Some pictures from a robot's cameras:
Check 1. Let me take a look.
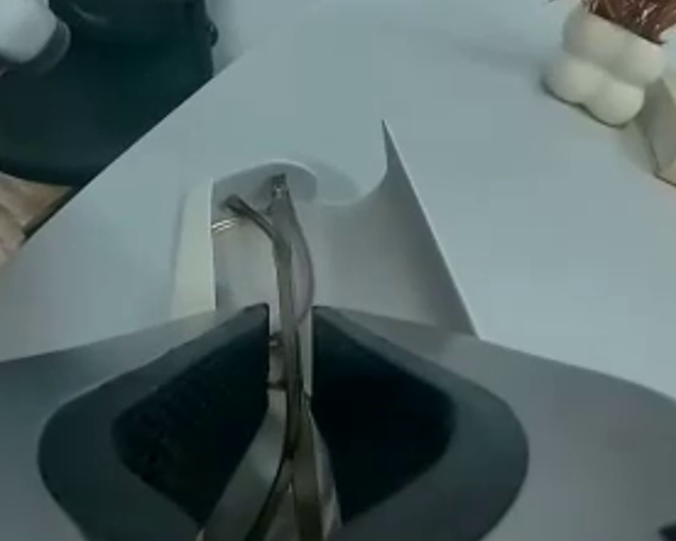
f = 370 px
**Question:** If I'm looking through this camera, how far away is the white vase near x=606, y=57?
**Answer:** 23 centimetres.

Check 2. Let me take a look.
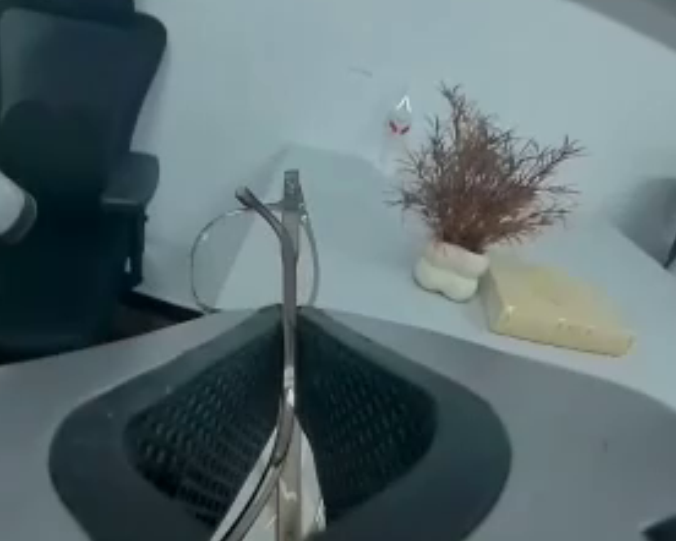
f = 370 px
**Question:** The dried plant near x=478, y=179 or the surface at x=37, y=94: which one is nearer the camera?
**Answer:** The dried plant near x=478, y=179.

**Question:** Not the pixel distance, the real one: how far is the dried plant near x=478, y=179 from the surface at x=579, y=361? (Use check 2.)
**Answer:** 29 centimetres.

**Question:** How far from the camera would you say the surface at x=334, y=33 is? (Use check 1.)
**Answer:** 29 centimetres.

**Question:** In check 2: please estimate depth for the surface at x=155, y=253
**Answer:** 117 centimetres.

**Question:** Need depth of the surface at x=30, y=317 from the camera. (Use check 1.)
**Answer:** 12 centimetres.

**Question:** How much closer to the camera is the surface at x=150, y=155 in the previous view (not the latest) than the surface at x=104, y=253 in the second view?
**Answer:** 62 centimetres.

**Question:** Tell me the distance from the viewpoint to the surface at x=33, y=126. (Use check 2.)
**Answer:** 71 centimetres.

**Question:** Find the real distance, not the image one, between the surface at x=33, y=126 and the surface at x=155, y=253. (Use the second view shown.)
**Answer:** 56 centimetres.

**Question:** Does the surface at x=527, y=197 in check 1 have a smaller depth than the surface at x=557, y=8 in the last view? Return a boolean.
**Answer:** True

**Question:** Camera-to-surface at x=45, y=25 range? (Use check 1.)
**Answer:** 8 centimetres.

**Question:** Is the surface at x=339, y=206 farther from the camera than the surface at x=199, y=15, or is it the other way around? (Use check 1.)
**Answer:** The surface at x=199, y=15.

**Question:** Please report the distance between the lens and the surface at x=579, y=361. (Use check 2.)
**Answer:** 49 centimetres.

